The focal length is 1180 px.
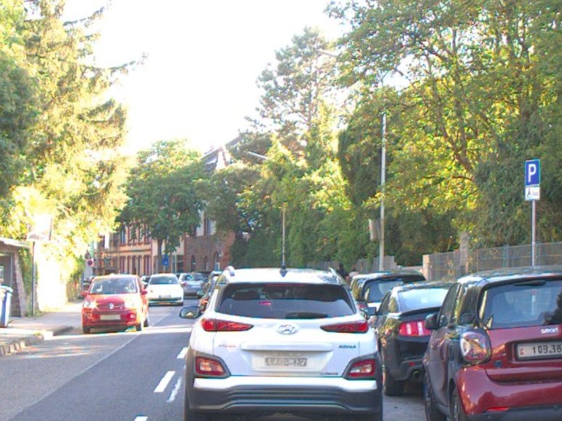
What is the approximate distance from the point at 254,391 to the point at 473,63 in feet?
65.0

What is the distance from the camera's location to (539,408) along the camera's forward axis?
1003 centimetres

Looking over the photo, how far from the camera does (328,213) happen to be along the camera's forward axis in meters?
58.8

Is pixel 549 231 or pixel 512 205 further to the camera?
pixel 512 205

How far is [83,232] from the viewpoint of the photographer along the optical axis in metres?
54.4

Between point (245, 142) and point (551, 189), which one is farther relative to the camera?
point (245, 142)

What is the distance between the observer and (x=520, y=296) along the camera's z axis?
1026 cm

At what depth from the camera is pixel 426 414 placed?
13.2m

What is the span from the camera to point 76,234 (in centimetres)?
5097

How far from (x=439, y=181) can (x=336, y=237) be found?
1008 inches

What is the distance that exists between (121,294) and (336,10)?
30.5 ft

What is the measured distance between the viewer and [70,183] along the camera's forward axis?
48488 millimetres

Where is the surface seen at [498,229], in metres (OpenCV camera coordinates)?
(4.60, 0.39, 25.09)

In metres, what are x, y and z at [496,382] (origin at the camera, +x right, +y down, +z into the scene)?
(1.85, 1.41, 10.08)

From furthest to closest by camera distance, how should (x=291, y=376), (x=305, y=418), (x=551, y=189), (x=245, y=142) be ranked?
(x=245, y=142) > (x=551, y=189) > (x=305, y=418) > (x=291, y=376)

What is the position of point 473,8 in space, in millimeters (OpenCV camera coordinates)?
(4789, -4779, 29658)

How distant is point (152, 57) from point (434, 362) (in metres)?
41.8

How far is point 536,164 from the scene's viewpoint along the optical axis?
20333mm

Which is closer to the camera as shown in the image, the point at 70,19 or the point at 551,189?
the point at 551,189

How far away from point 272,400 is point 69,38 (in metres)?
46.9

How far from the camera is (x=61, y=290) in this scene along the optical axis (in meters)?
53.6

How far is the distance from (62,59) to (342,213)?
14.2 meters

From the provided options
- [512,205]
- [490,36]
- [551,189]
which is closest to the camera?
[551,189]
